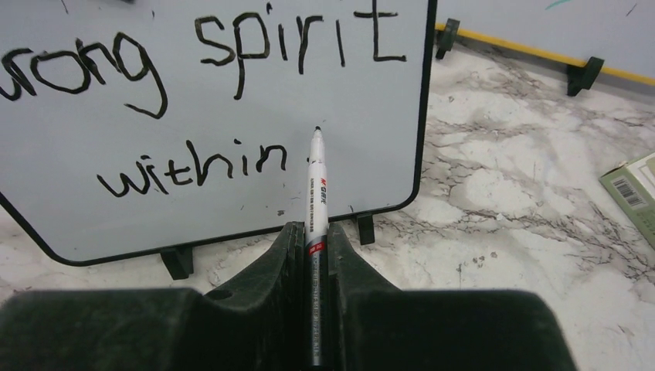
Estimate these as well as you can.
does the camera sit more than 4 inches from the spot at pixel (381, 175)
Write 1 for yes and 0 for no.
Answer: 1
The green carton at pixel (637, 192) vs the spot at pixel (246, 119): is the first one nearer the camera? Write 1 for yes and 0 for no.
Answer: 0
Verify: the spot at pixel (323, 175) has smaller depth from the camera than the spot at pixel (33, 284). Write 1 for yes and 0 for no.
Answer: 1
